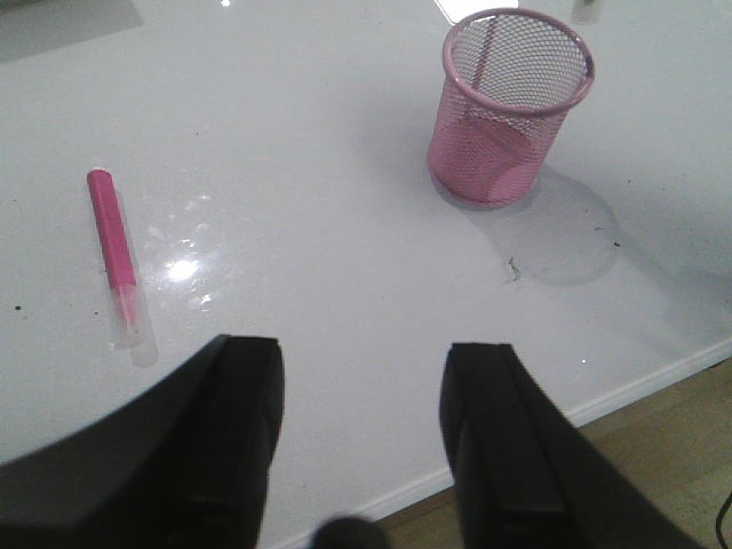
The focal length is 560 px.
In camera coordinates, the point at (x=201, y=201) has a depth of 39.1cm.
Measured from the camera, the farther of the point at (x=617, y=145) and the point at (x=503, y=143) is the point at (x=617, y=145).
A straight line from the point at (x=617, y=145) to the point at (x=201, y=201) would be 30.9cm long.
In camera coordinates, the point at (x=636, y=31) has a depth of 49.0cm.
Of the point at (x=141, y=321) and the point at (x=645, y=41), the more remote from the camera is the point at (x=645, y=41).
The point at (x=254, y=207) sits 39.0cm from the camera.
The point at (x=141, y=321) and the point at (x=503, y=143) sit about 24.6cm from each other.
